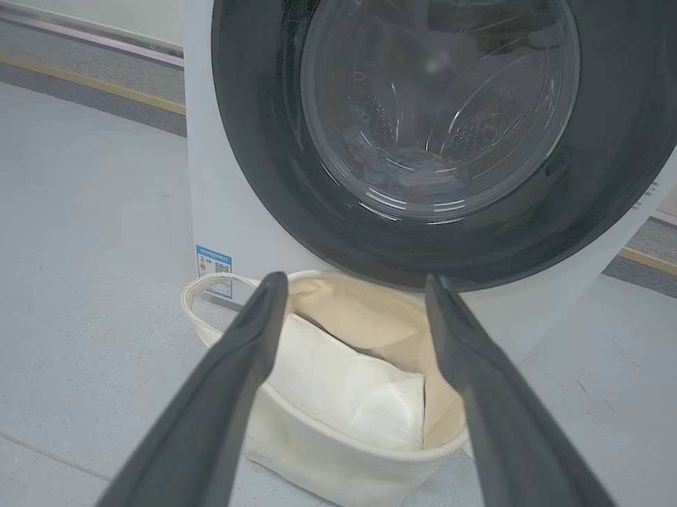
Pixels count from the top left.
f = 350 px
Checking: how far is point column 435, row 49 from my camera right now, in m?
0.37 metres.
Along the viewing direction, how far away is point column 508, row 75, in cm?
35 centimetres.
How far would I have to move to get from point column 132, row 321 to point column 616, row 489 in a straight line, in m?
0.91 metres.
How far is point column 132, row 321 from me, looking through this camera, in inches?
26 inches.
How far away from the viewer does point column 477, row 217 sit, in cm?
43 centimetres.
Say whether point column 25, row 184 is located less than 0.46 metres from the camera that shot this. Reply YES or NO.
NO.
